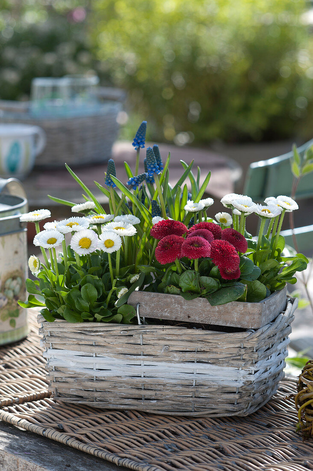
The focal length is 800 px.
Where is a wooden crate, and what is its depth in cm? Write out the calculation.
Pixel: (207, 310)
Endpoints: (128, 303), (280, 311)
Size in pixels = sqrt((280 - 128)^2 + (311 - 303)^2) = 152 px
Real size ≈ 16.5 cm
Distance from the camera = focal length * real size / size in pixels = 800 * 16.5 / 152 = 86.8 cm
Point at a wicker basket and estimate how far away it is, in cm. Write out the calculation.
Pixel: (166, 367)
Endpoints: (47, 365), (283, 367)
Size in pixels = sqrt((283 - 47)^2 + (367 - 365)^2) = 236 px
Real size ≈ 26.2 cm
Distance from the camera = focal length * real size / size in pixels = 800 * 26.2 / 236 = 88.8 cm
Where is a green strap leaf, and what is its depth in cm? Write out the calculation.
Pixel: (134, 201)
Endpoints: (112, 175), (151, 226)
Size in pixels = sqrt((151 - 112)^2 + (226 - 175)^2) = 64 px
Real size ≈ 7.3 cm
Distance from the camera = focal length * real size / size in pixels = 800 * 7.3 / 64 = 91.2 cm
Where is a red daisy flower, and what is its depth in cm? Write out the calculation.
Pixel: (167, 228)
Endpoints: (150, 231), (186, 226)
Size in pixels = sqrt((186 - 150)^2 + (231 - 226)^2) = 36 px
Real size ≈ 3.9 cm
Distance from the camera = focal length * real size / size in pixels = 800 * 3.9 / 36 = 86.7 cm
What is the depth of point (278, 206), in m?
0.90
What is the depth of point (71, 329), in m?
0.90
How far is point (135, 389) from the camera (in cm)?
90.4
